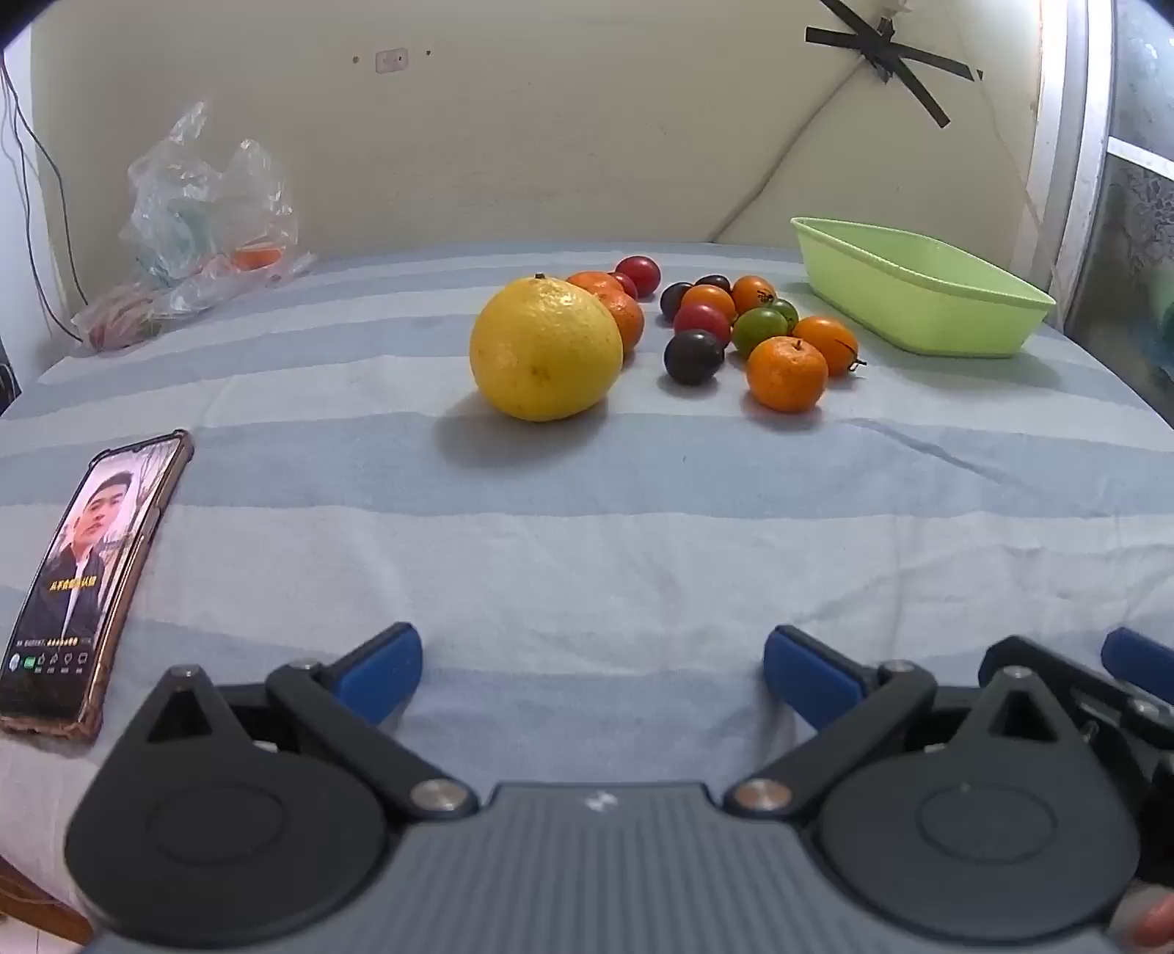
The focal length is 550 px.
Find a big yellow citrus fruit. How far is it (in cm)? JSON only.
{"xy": [547, 349], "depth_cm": 20.4}
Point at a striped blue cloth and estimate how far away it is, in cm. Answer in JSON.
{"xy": [587, 529], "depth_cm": 18.8}
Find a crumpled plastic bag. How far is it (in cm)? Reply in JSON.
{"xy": [198, 235], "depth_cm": 41.1}
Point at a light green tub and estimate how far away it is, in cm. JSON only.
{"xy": [916, 294], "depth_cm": 26.3}
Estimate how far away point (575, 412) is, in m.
0.230
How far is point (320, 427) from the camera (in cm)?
23.8
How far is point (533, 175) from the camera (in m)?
0.481
